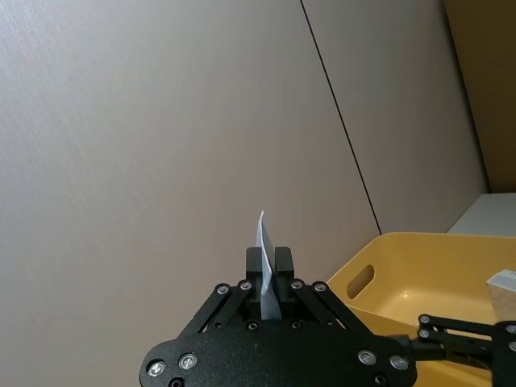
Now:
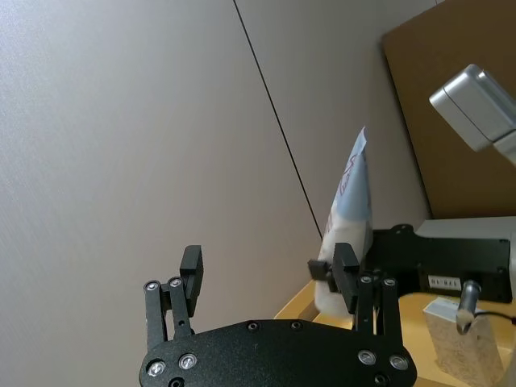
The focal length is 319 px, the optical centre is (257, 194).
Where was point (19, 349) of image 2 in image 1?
[96, 298]
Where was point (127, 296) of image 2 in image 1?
[187, 256]
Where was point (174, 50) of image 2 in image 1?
[227, 13]
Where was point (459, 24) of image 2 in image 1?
out of view
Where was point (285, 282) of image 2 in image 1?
[335, 251]
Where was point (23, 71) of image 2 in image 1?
[90, 37]
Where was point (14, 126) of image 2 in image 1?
[84, 91]
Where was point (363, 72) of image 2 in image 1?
[419, 34]
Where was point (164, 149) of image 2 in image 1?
[219, 114]
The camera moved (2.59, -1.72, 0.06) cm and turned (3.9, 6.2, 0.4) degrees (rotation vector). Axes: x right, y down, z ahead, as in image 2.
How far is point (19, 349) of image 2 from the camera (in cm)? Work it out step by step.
In image 1: (96, 298)
Lens distortion: small
With the camera's turn undone = (96, 298) rotated by (-3.9, -6.2, -0.4) degrees = (46, 332)
Disparity in x = 46 - 19 = 27 px
Pixels from centre = 46 - 257 = -211 px
Depth = (focal length * move right - pixels from centre * move ahead) / disparity = (319 * 2.59 - (-211) * 0.06) / 27 = (826.21 - (-12.66)) / 27 = 838.87 / 27 = 31.1 cm
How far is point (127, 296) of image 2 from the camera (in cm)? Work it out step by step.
In image 1: (187, 256)
Lens distortion: small
With the camera's turn undone = (187, 256) rotated by (-3.9, -6.2, -0.4) degrees = (149, 282)
Disparity in x = 149 - 127 = 22 px
Pixels from centre = 149 - 257 = -108 px
Depth = (focal length * move right - pixels from centre * move ahead) / disparity = (319 * 2.59 - (-108) * 0.06) / 22 = (826.21 - (-6.48)) / 22 = 832.69 / 22 = 37.8 cm
